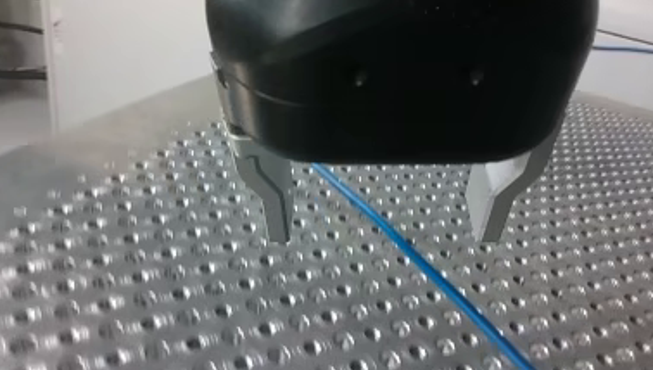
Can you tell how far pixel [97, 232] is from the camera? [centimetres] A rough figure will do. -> 25
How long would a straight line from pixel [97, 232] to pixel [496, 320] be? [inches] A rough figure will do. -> 8
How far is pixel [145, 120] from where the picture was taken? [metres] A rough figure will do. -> 0.36
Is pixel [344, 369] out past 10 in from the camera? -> No
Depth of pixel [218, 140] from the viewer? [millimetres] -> 356
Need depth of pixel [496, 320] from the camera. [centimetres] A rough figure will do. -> 24
